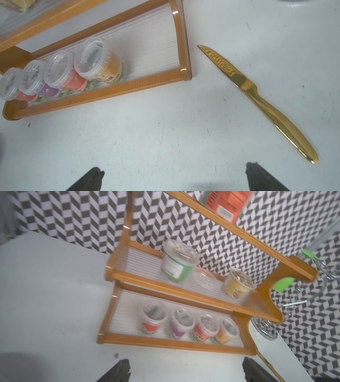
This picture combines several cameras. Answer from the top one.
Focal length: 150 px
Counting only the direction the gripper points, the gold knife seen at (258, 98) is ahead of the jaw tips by 11.9 cm.
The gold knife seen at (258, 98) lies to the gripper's right.
